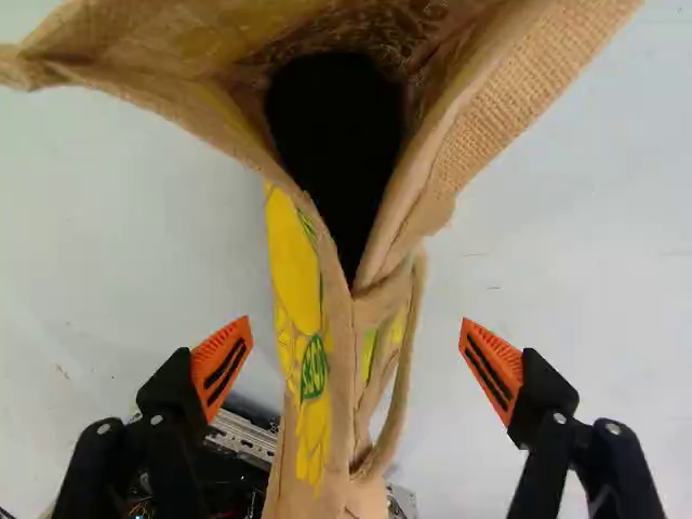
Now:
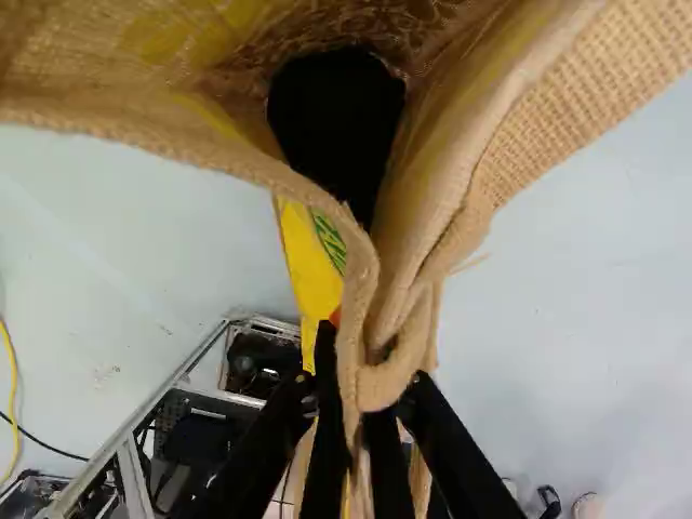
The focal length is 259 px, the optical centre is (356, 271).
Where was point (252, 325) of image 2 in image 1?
hidden
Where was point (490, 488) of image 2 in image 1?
on the gripper
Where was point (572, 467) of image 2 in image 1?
out of view
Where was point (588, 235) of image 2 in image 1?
[642, 387]
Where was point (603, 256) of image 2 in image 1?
[646, 412]
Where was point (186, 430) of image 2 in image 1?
out of view
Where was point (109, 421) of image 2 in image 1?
out of view
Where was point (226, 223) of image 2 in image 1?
[179, 259]
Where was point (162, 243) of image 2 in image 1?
[75, 262]
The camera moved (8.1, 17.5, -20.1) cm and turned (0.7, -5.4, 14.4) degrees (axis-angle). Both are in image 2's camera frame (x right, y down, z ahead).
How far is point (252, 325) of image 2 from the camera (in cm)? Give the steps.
In image 1: hidden, so can't triangulate
Depth by eye ≈ 65.1 cm
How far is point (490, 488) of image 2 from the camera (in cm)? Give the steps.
In image 1: it moves with the camera, so can't triangulate
Depth by eye ≈ 8.1 cm
